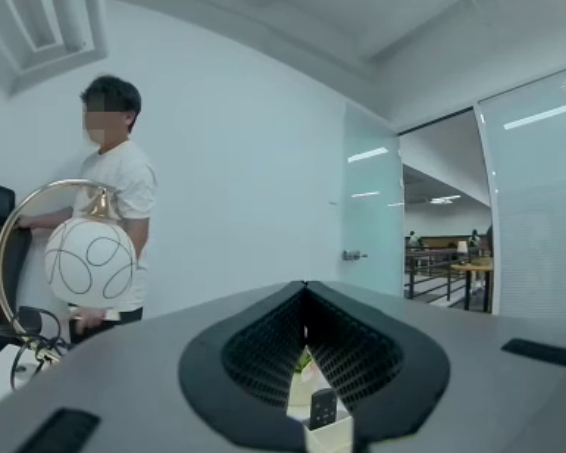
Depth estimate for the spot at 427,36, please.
1.69 m
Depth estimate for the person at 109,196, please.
0.30 m
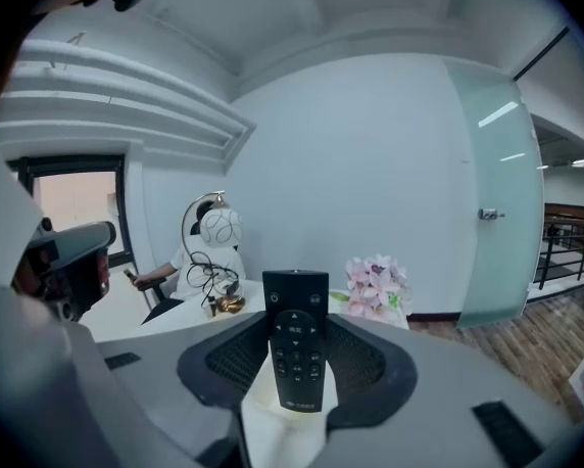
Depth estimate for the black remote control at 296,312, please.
0.10 m
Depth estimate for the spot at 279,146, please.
1.35 m
